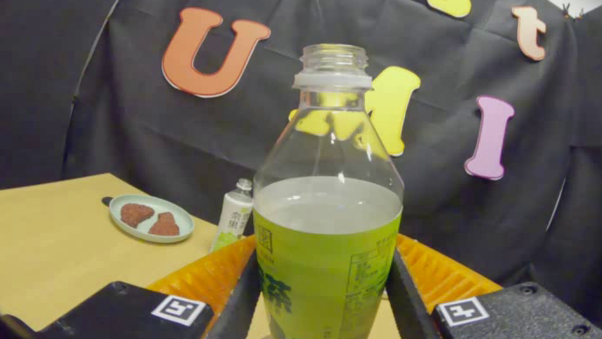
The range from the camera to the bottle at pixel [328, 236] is 9 cm.
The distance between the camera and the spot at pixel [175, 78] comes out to 75 cm.
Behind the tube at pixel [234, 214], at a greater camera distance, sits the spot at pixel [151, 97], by 22 cm.
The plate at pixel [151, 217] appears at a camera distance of 61 cm.
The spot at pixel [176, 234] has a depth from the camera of 58 cm.
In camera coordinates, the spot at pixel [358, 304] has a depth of 10 cm.
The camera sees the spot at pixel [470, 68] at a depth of 75 cm.
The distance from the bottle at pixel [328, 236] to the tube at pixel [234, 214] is 47 cm.
